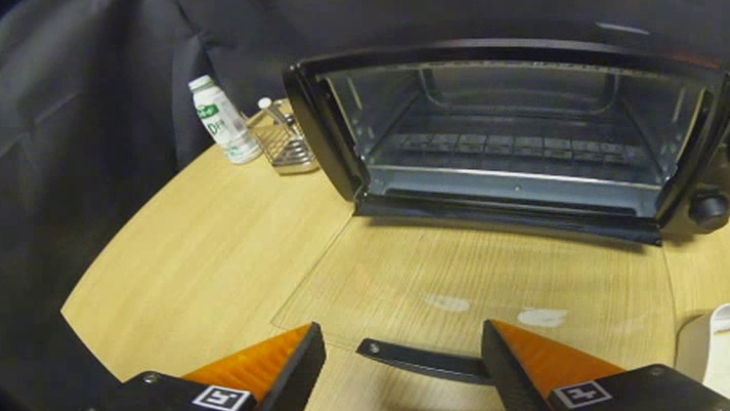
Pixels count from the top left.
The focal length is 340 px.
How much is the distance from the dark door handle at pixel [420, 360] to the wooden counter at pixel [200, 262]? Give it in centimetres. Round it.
They're about 33 centimetres apart.

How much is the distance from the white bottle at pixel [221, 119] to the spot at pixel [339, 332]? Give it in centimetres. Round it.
They're about 46 centimetres apart.

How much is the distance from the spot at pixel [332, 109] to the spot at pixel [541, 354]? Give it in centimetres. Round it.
They're about 25 centimetres apart.

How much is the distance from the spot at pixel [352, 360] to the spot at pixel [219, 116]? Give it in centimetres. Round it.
They're about 49 centimetres apart.

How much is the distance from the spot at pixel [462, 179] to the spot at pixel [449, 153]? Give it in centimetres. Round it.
They're about 4 centimetres apart.

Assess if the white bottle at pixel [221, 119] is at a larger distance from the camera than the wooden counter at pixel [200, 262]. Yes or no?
Yes.

